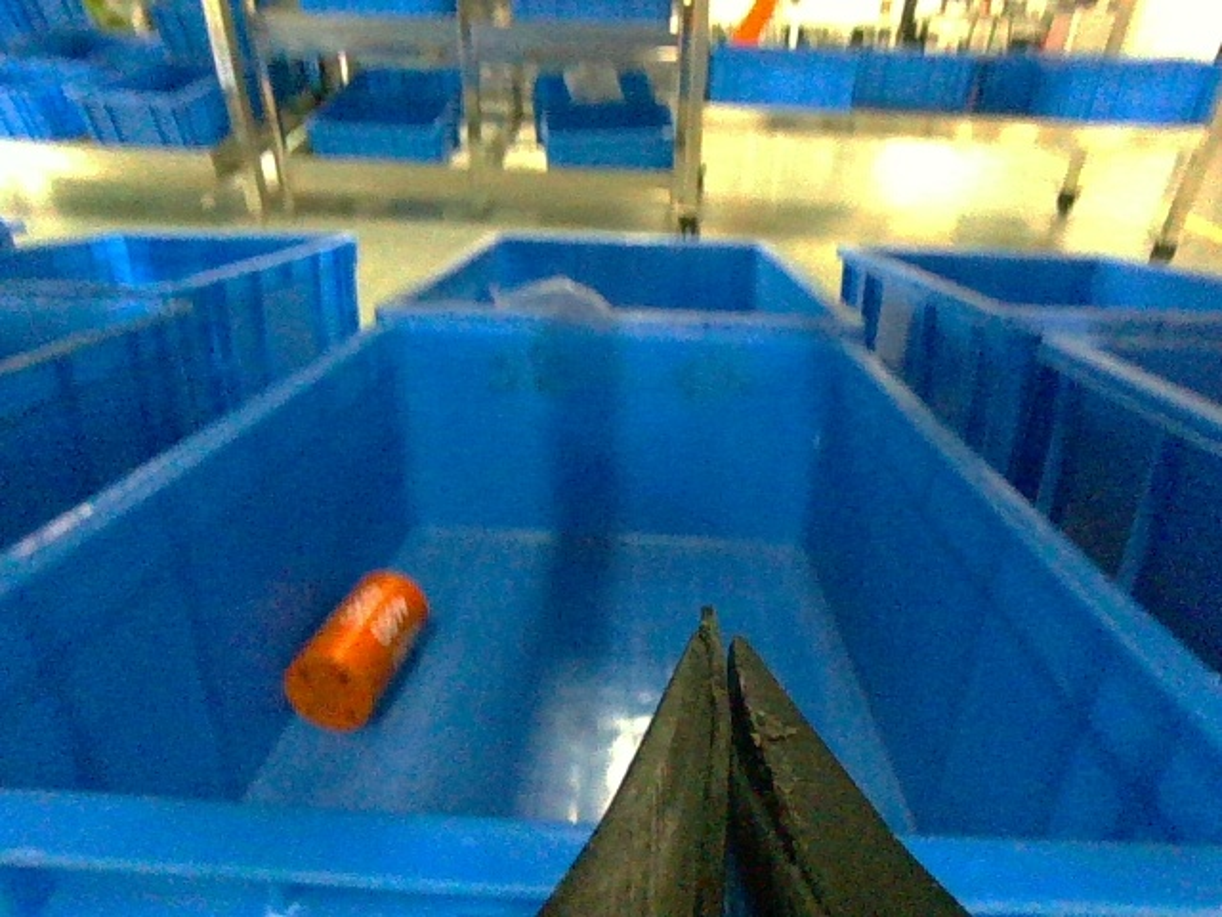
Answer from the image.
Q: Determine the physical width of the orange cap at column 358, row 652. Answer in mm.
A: The orange cap at column 358, row 652 is roughly 46 millimeters across.
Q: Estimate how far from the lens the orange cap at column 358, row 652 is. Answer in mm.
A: From the viewpoint of this photo, the orange cap at column 358, row 652 is 375 millimeters away.
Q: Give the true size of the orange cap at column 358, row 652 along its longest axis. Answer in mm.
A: The real-world length of the orange cap at column 358, row 652 comes to approximately 90 millimeters.
